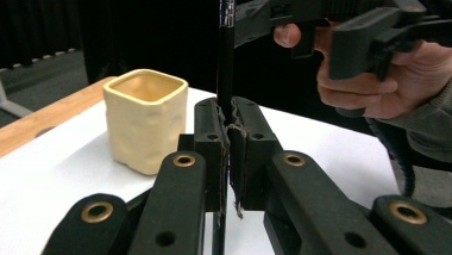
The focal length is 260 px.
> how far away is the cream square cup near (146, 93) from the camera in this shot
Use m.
0.366 m
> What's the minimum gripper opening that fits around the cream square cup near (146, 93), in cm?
9.6 cm
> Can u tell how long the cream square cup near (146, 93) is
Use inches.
5.5 in
